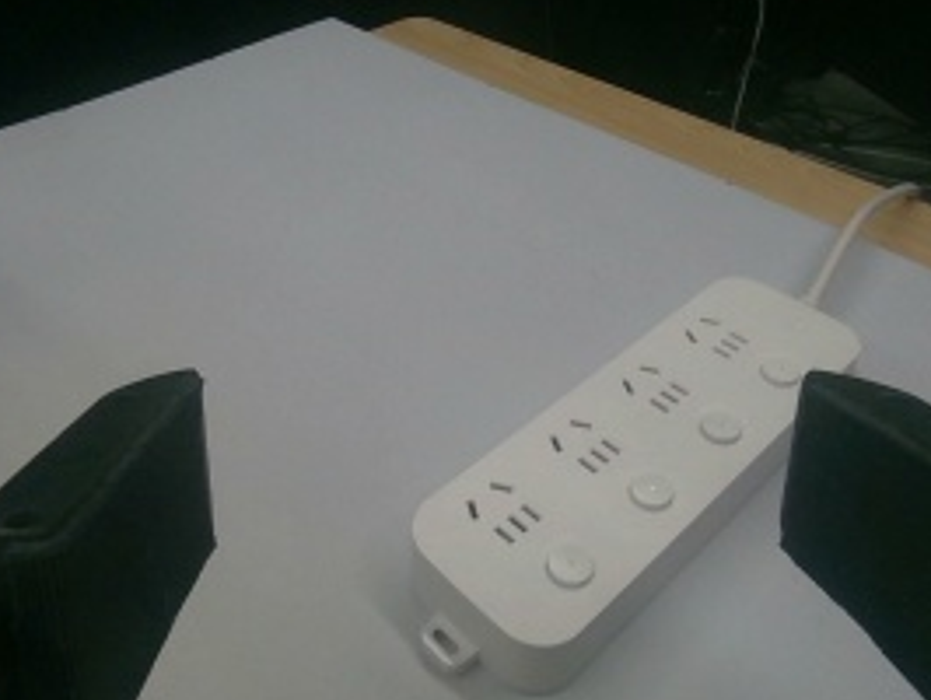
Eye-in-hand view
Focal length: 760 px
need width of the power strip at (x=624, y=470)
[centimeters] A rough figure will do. 7 centimeters
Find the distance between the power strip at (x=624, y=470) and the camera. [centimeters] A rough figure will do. 26 centimeters
